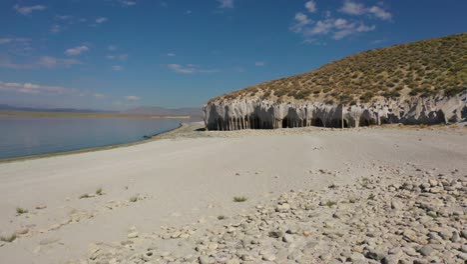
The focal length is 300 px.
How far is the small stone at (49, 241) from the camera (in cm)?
541.0
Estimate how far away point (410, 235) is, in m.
4.271
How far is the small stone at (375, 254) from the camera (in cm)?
390.5
